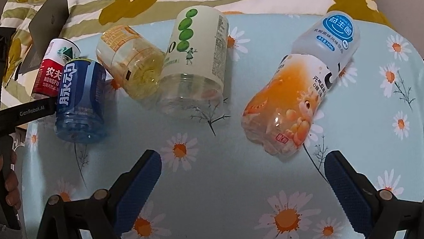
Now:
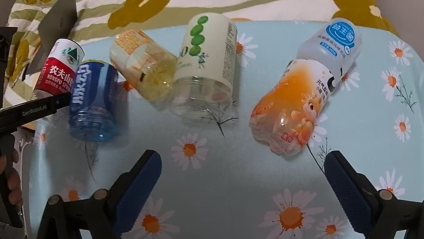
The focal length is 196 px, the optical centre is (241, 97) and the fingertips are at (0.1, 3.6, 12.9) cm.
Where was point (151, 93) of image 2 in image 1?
[139, 92]
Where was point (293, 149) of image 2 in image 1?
[289, 150]
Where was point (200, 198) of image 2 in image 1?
[192, 200]
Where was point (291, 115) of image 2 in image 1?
[286, 115]
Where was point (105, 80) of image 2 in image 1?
[91, 79]
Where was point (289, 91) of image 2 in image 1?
[284, 88]
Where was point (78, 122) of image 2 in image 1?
[64, 124]
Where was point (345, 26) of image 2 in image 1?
[342, 19]
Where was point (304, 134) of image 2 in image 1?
[300, 134]
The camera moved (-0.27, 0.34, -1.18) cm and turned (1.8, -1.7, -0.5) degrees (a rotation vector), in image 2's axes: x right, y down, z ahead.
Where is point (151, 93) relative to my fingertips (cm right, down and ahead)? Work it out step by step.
Match in image 1: (139, 92)
Lens distortion: too large to triangulate
Depth by eye: about 19.8 cm
Right of the camera: about -9.8 cm
Down from the camera: about -0.4 cm
From the fingertips = (right, down, depth) - fingertips = (-9.8, -0.4, 19.8) - (0.1, 3.6, 12.9) = (-9.9, -4.0, 6.9) cm
Would closing now pinch that exact spot? no
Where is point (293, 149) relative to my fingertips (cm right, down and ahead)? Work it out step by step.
Match in image 1: (289, 150)
Lens distortion: small
Corrected for the turn = (289, 150) rotated by (-1.8, 1.7, 0.5) degrees = (295, 158)
Parallax in y = 158 - 149 = 9 px, too small to triangulate
Depth by eye: about 16.5 cm
Right of the camera: about 4.7 cm
Down from the camera: about 4.6 cm
From the fingertips = (right, down, depth) - fingertips = (4.7, 4.6, 16.5) - (0.1, 3.6, 12.9) = (4.6, 1.0, 3.6) cm
Would closing now pinch that exact spot? no
